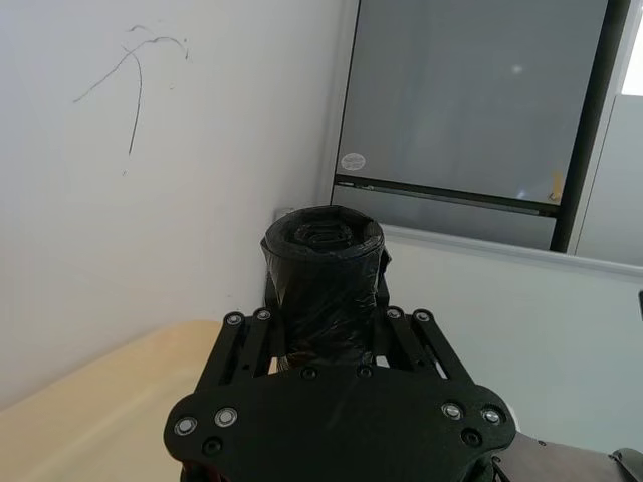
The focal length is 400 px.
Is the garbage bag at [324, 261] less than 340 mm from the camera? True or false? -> true
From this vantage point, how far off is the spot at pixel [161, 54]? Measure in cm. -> 46.8 cm
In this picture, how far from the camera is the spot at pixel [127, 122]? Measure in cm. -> 44.6 cm
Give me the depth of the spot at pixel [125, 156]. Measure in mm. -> 455 mm
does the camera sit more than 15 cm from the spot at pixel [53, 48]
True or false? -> true
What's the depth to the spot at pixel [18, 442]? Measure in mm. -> 362 mm
